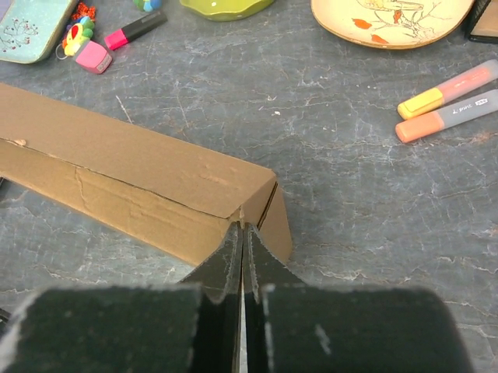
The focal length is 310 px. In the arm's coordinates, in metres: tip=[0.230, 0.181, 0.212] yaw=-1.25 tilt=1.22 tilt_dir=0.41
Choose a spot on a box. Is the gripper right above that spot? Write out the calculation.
Box: pixel (173, 193)
Spot straight below the gripper: (288, 266)
Error right in the picture ≈ -0.037 m
Error up in the picture ≈ 0.021 m
Picture right, in the arm's axes = (cos(yaw), sin(yaw)) = (cos(-1.25), sin(-1.25)) = (0.315, -0.949)
Picture up, in the arm's axes = (-sin(yaw), cos(yaw)) = (0.949, 0.315)
Move = error right * picture right + error up * picture up = -0.037 * (0.315, -0.949) + 0.021 * (0.949, 0.315) = (0.008, 0.042) m
Target = tip + move = (0.230, 0.181) + (0.008, 0.042) = (0.238, 0.223) m
Distance to move = sqrt(0.008^2 + 0.042^2) = 0.043 m
Lined up (within 0.02 m)? 0.043 >= 0.02, so no
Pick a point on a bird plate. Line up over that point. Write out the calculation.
Bird plate: pixel (377, 23)
Spot straight below the gripper: (288, 266)
Error right in the picture ≈ 0.133 m
Error up in the picture ≈ 0.298 m
Picture right, in the arm's axes = (cos(yaw), sin(yaw)) = (cos(-1.25), sin(-1.25)) = (0.315, -0.949)
Picture up, in the arm's axes = (-sin(yaw), cos(yaw)) = (0.949, 0.315)
Move = error right * picture right + error up * picture up = 0.133 * (0.315, -0.949) + 0.298 * (0.949, 0.315) = (0.325, -0.032) m
Target = tip + move = (0.230, 0.181) + (0.325, -0.032) = (0.555, 0.149) m
Distance to move = sqrt(0.325^2 + (-0.032)^2) = 0.327 m
Lined up to begin with (within 0.02 m)? 0.327 >= 0.02, so no
